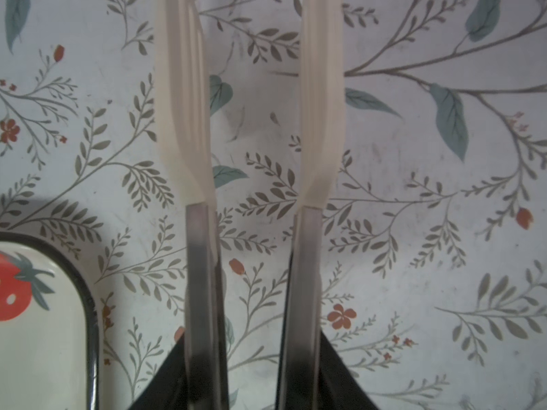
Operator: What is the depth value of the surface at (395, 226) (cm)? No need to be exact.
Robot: 13
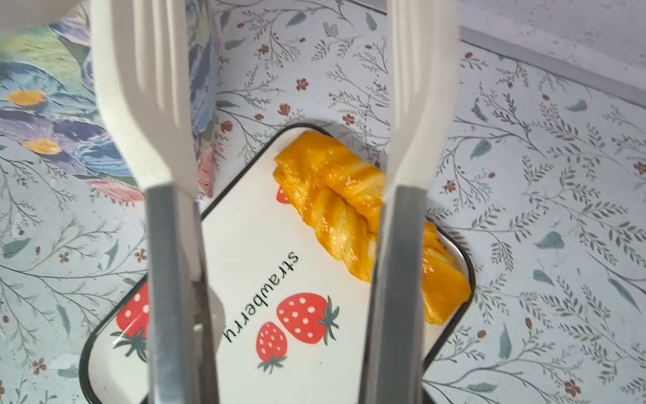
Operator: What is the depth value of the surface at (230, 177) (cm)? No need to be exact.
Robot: 42
